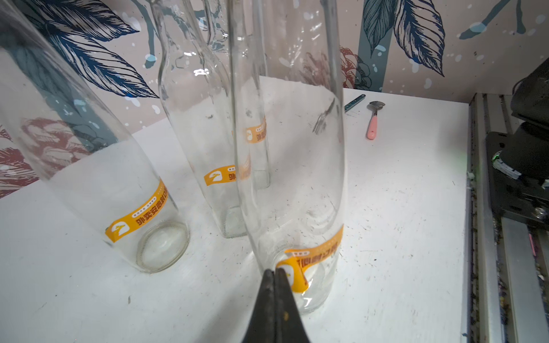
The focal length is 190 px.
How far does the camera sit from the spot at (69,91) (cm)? about 13.8 centimeters
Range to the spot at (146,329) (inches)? about 7.7 inches
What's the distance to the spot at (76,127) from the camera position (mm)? about 142 millimeters
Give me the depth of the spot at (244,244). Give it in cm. about 25.4 centimeters
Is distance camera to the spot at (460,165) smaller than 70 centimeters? yes
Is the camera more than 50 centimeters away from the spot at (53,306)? no
